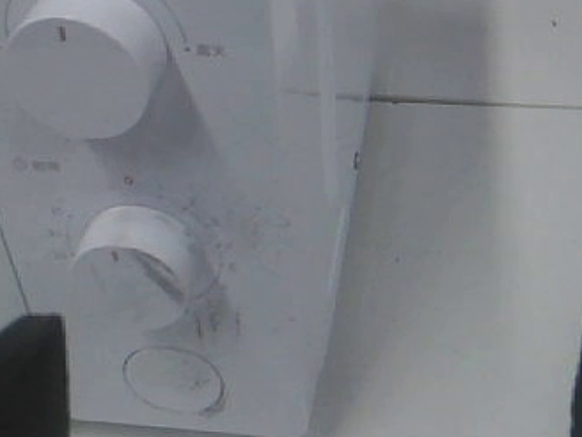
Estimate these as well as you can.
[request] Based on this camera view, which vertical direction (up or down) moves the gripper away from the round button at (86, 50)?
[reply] Down
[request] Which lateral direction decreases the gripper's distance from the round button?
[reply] Left
